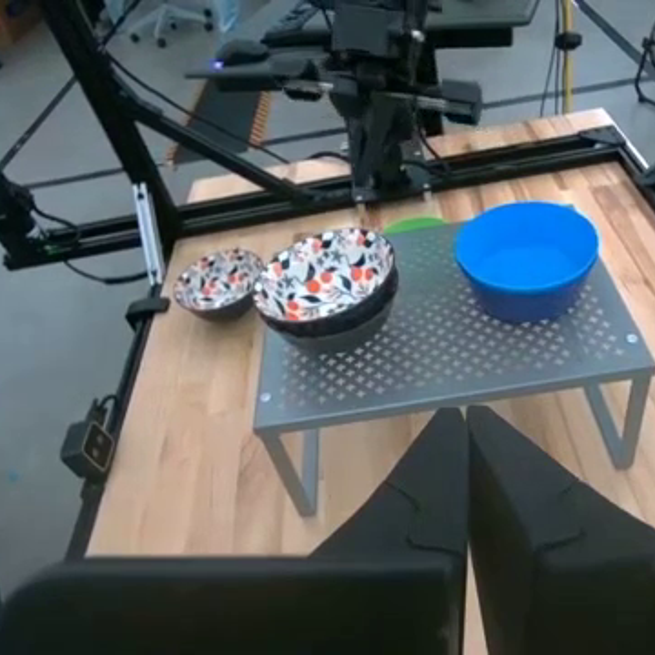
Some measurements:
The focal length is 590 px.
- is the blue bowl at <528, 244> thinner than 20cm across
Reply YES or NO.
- YES
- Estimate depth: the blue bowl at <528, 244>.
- Close to 54.2cm.
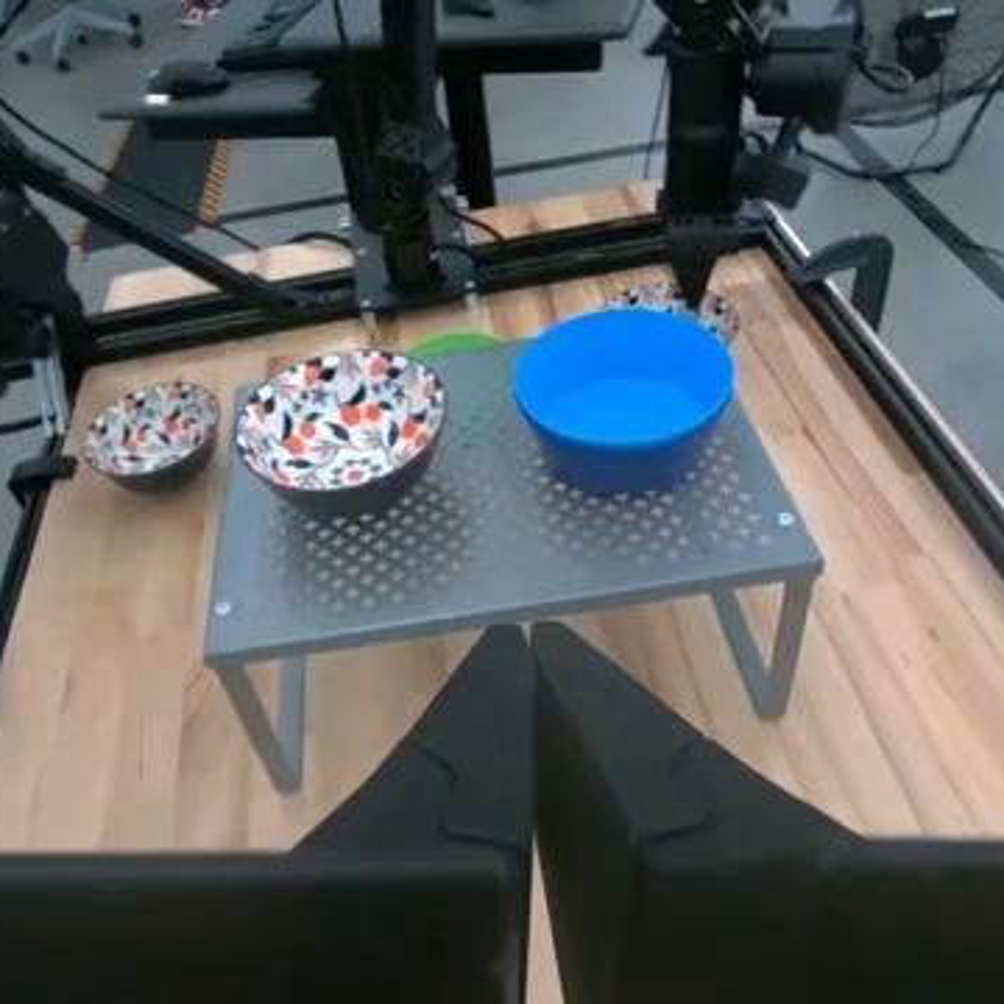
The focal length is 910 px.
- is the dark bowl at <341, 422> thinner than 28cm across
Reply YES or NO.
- YES
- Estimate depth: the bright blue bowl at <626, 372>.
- Close to 54.2cm.
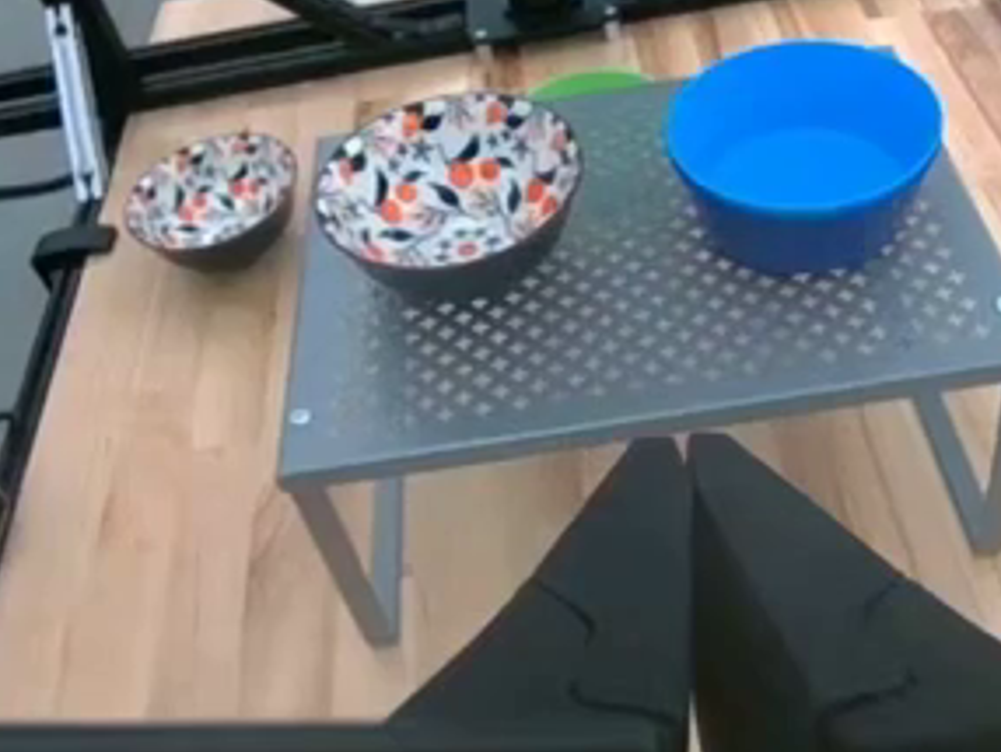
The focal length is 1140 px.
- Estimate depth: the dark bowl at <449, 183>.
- Close to 54.1cm.
